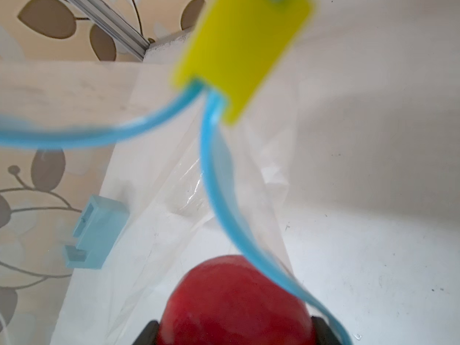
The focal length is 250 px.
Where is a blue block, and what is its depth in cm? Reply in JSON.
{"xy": [104, 216], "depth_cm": 41.0}
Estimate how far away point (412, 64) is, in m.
0.234
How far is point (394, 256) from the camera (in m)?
0.204
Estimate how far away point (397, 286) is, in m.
0.198
